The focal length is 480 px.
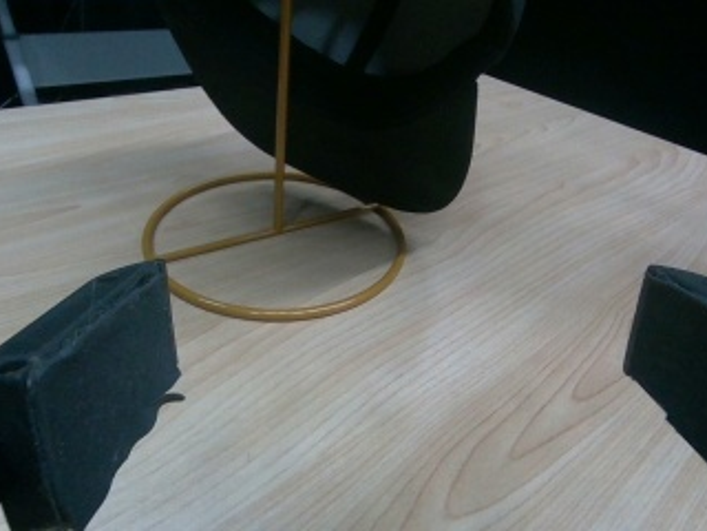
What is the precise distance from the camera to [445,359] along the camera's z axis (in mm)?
232

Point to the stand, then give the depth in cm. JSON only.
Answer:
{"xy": [272, 251], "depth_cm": 28.9}

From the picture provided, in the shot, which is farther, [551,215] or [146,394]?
[551,215]

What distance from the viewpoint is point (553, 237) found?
33.6cm

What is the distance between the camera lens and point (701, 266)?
32.5 centimetres

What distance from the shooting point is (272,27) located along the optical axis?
250 millimetres

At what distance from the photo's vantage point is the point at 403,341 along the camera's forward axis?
0.240 metres

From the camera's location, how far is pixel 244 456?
0.596 feet

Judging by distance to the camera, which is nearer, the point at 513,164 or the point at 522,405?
the point at 522,405

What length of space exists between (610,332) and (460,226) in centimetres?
11.9

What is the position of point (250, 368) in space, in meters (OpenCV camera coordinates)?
(-0.046, 0.046, 0.217)

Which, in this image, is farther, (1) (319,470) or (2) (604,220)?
(2) (604,220)

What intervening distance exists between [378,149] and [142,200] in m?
0.173

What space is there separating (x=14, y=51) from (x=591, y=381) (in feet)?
5.564

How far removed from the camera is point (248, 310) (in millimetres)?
241

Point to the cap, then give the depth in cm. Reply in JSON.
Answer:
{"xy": [363, 122], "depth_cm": 24.3}

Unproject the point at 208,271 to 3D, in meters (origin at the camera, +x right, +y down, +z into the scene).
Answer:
(-0.081, 0.003, 0.269)

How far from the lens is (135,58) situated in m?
1.595

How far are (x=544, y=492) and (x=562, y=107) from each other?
1.771 ft
